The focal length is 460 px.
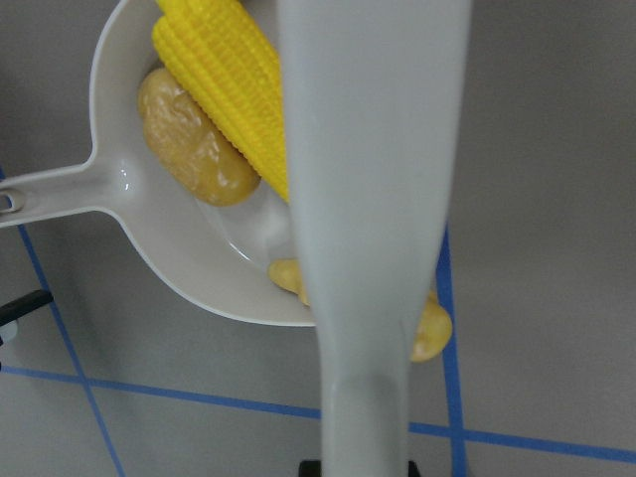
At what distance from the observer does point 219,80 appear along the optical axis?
23.3 cm

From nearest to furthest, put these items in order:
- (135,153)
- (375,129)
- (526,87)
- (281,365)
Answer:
(375,129) → (526,87) → (135,153) → (281,365)

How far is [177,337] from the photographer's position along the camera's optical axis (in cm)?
41.2

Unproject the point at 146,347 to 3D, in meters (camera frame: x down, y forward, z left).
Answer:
(0.104, 0.434, 0.163)

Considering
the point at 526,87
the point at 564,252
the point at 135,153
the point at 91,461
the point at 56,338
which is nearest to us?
the point at 526,87

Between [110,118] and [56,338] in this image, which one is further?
[56,338]

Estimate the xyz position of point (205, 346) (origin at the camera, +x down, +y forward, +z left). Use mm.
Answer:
(96, 403, 100)

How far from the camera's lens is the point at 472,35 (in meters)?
0.237

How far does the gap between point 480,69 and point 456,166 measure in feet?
0.176

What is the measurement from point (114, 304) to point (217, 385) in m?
0.122

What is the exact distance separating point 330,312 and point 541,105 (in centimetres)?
18.8

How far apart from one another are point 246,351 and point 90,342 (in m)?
0.188

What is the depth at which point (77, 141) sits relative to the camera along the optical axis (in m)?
0.369

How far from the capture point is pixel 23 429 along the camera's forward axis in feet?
1.955

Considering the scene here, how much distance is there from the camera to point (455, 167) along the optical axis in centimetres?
26.6

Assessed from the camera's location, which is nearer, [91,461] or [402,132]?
[402,132]

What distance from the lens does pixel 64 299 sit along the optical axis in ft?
1.489

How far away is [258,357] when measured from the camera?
1.258 ft

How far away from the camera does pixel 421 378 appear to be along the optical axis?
1.084 feet

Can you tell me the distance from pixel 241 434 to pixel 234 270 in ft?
0.617

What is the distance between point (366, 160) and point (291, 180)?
1.9 cm

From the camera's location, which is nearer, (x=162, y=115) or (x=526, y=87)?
(x=526, y=87)

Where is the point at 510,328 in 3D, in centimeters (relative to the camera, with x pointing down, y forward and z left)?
(5.8, 29.1, -12.1)
